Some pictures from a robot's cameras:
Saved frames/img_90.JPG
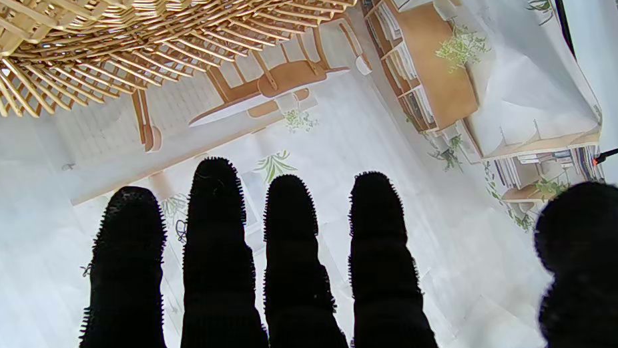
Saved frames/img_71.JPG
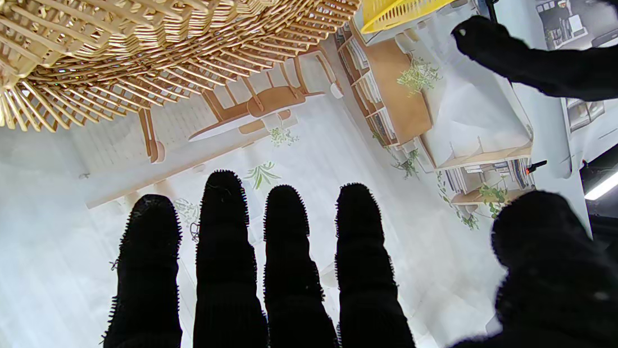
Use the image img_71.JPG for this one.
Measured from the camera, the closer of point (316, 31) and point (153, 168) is point (316, 31).
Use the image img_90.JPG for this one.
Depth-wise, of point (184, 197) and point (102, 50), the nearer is point (102, 50).
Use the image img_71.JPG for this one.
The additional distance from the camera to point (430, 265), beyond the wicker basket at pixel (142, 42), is 66.2 centimeters.
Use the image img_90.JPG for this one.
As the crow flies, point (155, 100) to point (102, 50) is 37.1 centimeters.
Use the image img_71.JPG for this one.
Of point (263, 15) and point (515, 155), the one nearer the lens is point (263, 15).
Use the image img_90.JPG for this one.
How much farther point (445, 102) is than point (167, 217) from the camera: 41.2 centimeters.
